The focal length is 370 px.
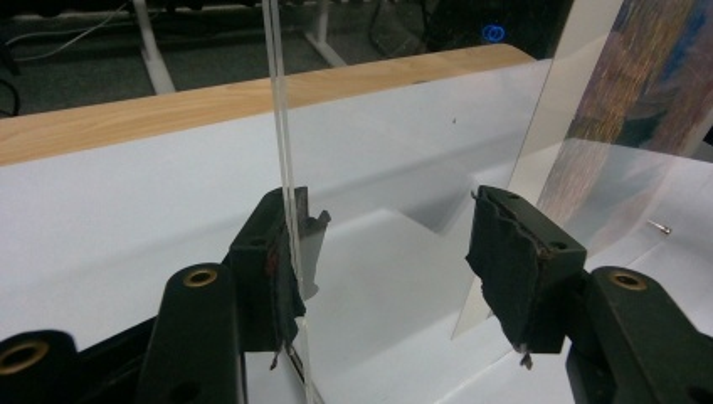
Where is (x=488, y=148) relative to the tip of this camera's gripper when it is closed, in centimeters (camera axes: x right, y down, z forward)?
(3.3, -1.9, 0.7)

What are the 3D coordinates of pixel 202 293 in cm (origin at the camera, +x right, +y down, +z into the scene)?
(-2.7, 1.6, 6.4)

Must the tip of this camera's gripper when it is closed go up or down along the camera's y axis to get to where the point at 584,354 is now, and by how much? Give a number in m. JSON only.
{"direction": "down", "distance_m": 0.027}

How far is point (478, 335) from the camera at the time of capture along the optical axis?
0.739 ft

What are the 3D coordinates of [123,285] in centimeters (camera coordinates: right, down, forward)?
(-13.8, 4.9, 21.4)

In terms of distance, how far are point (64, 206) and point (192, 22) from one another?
185.6 centimetres

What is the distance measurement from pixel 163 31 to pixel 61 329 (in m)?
1.87

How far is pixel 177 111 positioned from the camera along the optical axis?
362 millimetres

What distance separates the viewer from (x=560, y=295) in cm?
7.5

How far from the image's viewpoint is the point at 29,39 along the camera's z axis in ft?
4.90

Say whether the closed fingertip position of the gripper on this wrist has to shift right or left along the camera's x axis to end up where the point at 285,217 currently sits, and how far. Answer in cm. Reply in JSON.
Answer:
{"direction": "left", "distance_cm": 2.7}

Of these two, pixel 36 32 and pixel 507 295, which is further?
pixel 36 32

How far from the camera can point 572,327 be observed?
7.4cm

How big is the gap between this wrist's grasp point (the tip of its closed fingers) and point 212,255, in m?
0.17

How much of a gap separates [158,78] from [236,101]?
4.106 ft

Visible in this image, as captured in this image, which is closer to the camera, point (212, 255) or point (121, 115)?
point (212, 255)

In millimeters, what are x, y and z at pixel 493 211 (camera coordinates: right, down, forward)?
(35, 2, 94)

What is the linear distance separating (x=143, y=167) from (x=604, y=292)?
302 millimetres

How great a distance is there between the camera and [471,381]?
0.680 feet

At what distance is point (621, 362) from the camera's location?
5.5 cm

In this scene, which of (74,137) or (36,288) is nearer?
(36,288)

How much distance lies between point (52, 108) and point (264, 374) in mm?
1504

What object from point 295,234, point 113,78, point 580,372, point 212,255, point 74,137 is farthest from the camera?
point 113,78

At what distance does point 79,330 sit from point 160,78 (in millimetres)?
1459

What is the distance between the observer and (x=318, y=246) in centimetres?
9.6

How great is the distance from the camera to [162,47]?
161.9cm

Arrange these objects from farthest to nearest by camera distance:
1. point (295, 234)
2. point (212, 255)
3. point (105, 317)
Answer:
1. point (212, 255)
2. point (105, 317)
3. point (295, 234)
